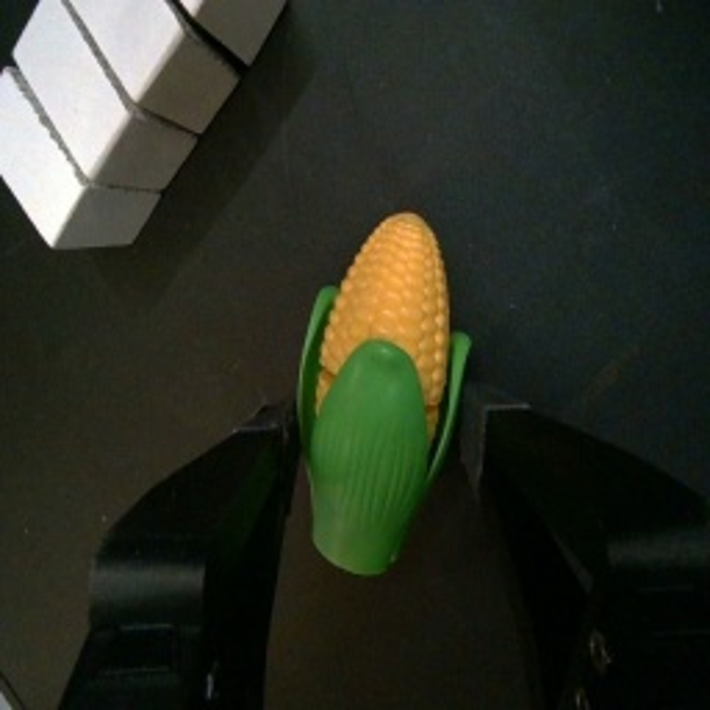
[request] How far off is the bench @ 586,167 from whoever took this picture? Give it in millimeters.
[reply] 130 mm
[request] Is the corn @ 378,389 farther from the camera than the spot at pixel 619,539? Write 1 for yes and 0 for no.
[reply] 1
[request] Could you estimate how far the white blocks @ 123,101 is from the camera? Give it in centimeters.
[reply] 12.3 cm
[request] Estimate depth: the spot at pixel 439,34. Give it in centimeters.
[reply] 13.5 cm
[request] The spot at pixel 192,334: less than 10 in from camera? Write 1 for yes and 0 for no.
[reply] 1
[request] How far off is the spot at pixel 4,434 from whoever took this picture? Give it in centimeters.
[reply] 19.1 cm
